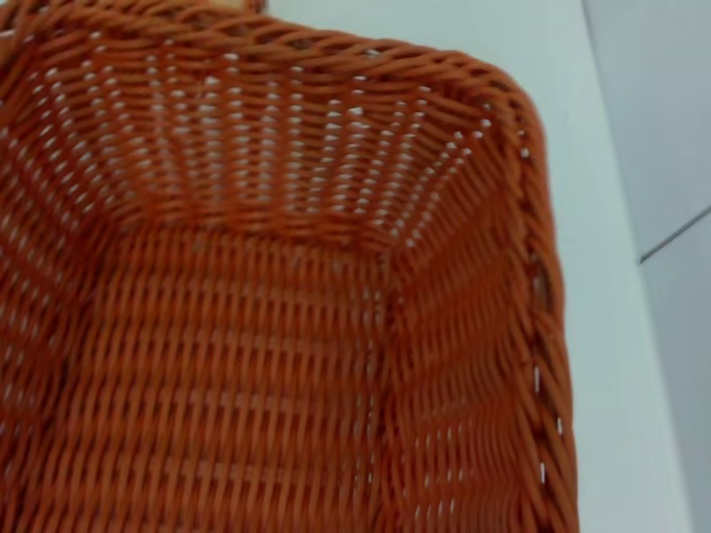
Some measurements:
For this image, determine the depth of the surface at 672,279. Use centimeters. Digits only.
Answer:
36.9
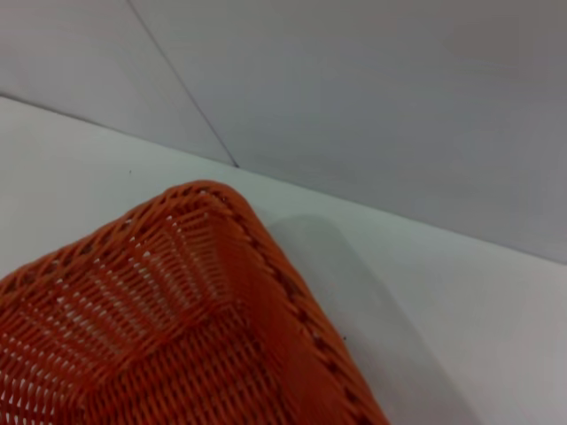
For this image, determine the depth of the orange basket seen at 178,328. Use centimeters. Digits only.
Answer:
35.9
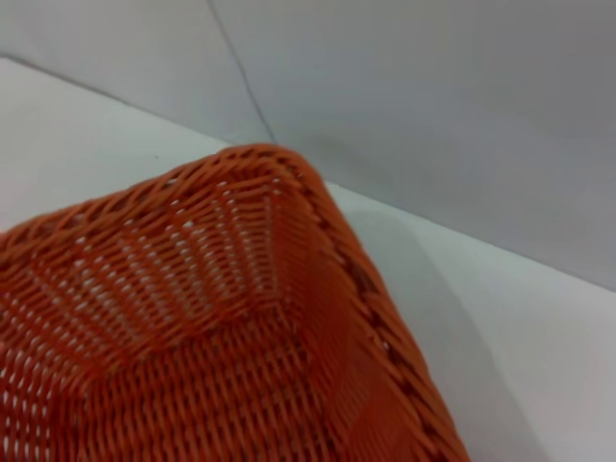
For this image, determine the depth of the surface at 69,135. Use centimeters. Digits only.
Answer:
47.4
